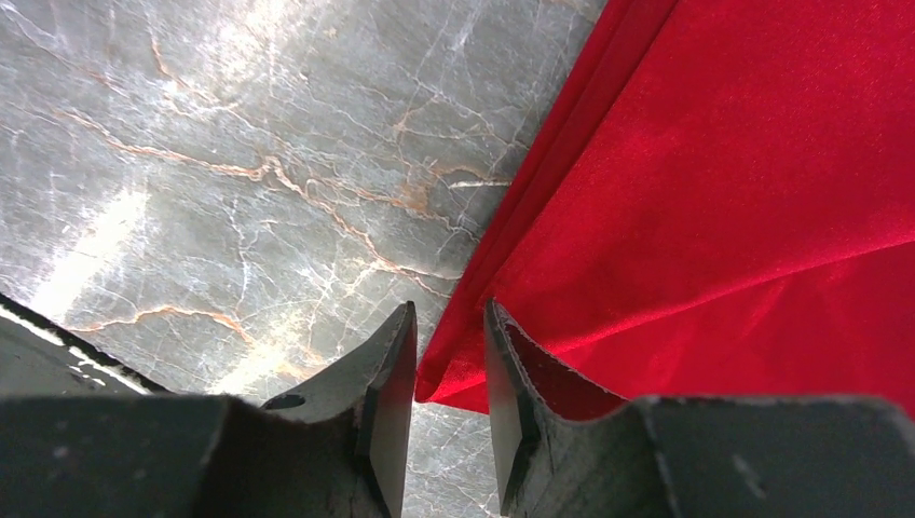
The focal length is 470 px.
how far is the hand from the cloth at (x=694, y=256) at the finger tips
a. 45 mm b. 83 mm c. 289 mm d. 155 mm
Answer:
b. 83 mm
